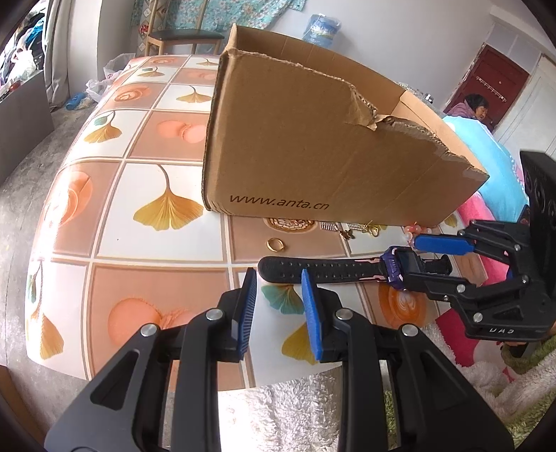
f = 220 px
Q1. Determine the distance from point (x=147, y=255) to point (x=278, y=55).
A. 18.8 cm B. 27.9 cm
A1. B

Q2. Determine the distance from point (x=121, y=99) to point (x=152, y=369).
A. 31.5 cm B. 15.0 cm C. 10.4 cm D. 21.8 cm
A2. A

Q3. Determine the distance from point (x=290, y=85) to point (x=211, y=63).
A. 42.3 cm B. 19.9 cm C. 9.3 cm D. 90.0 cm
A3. A

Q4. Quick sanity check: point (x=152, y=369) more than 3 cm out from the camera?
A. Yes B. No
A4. A

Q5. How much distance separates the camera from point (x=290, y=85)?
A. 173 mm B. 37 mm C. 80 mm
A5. C

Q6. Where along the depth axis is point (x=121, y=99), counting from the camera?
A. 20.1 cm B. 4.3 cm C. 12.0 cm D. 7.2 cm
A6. A

